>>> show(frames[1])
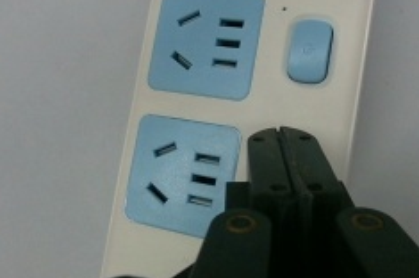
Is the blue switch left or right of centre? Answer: right
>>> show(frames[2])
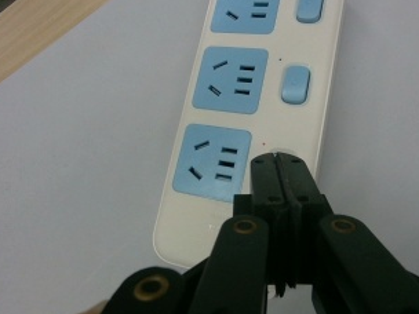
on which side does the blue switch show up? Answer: right
